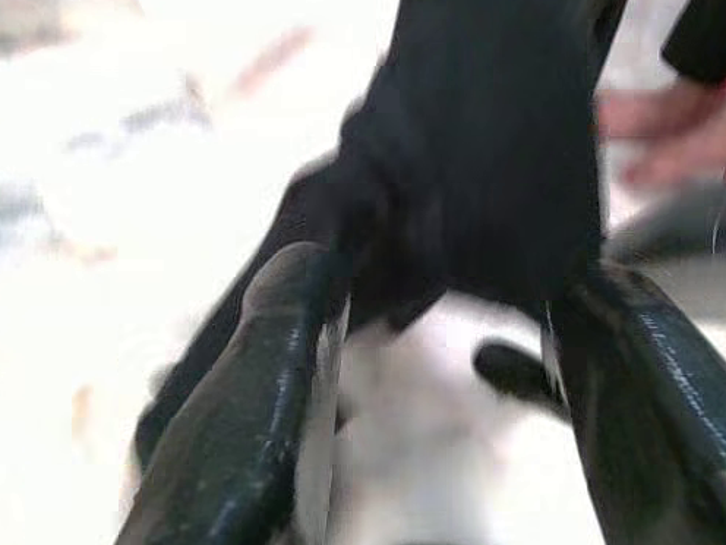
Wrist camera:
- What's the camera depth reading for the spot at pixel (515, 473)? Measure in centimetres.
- The camera is separated from the spot at pixel (515, 473) by 78.5cm.
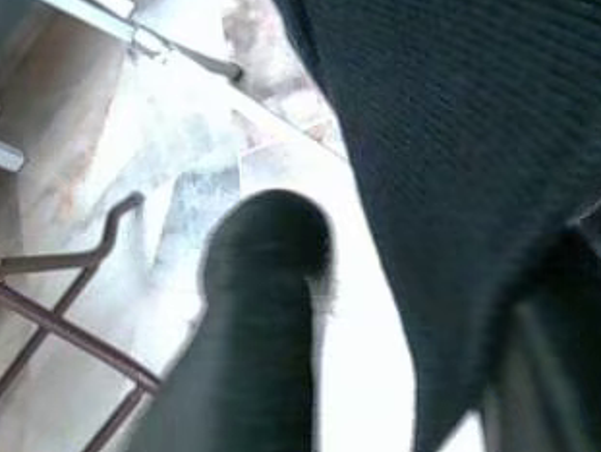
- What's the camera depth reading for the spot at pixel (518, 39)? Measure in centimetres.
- The camera is separated from the spot at pixel (518, 39) by 6.3cm.
